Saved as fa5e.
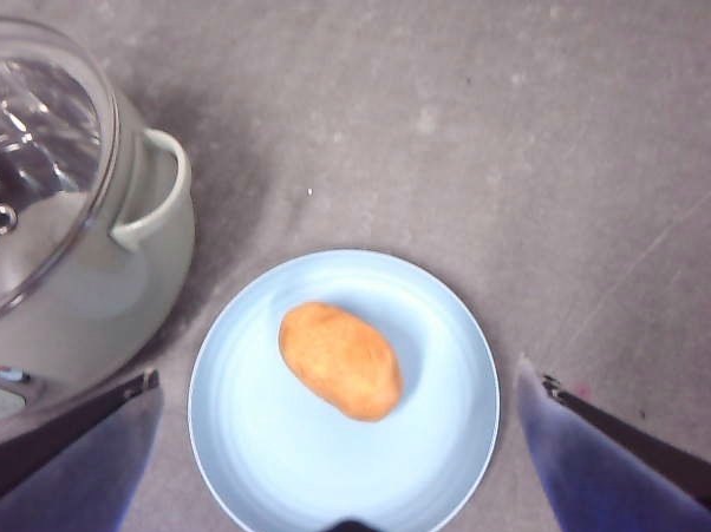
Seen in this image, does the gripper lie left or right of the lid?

right

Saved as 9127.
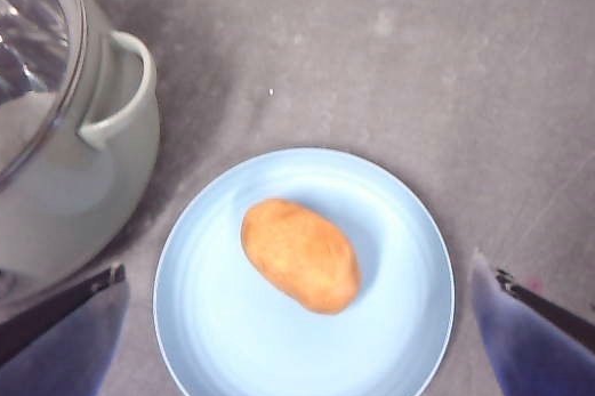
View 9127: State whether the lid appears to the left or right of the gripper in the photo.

left

